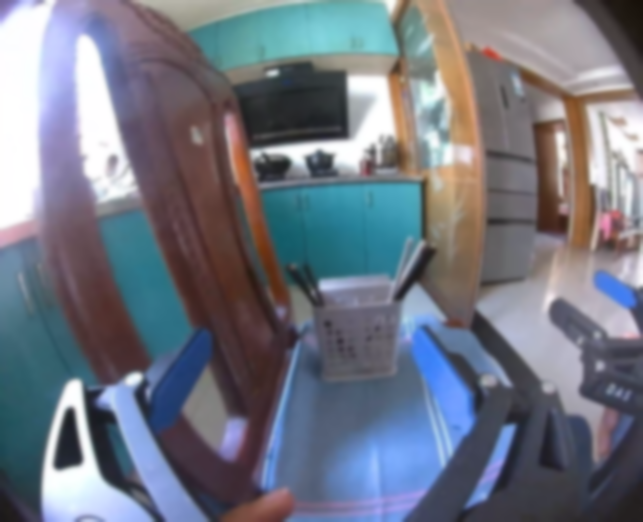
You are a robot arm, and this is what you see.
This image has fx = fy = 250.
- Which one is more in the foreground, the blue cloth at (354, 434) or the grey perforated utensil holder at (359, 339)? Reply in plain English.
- From the camera's viewpoint, the closer of the blue cloth at (354, 434) and the grey perforated utensil holder at (359, 339) is the blue cloth.
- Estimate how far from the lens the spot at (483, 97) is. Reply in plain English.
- In this image, the depth of the spot at (483, 97) is roughly 110.4 centimetres.
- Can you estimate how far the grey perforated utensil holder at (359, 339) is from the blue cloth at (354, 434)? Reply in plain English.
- Going straight from the blue cloth at (354, 434) to the grey perforated utensil holder at (359, 339) covers 14.7 centimetres.
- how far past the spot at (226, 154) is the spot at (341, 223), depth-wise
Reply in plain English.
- Along the optical axis, the spot at (341, 223) lies beyond the spot at (226, 154) by 129.0 centimetres.
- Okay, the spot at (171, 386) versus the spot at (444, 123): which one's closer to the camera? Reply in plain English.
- In the comparison between the spot at (171, 386) and the spot at (444, 123), the closer to the camera is the spot at (171, 386).
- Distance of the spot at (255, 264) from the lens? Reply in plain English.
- From the lens, the spot at (255, 264) is about 35.8 centimetres away.
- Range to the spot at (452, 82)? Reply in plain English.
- The depth of the spot at (452, 82) is 83.0 centimetres.
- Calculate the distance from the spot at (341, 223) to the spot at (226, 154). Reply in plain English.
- The 3D distance between the spot at (341, 223) and the spot at (226, 154) comes to 133.3 centimetres.
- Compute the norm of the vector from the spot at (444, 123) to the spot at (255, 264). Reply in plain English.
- A string stretched from the spot at (444, 123) to the spot at (255, 264) would measure 129.5 centimetres.
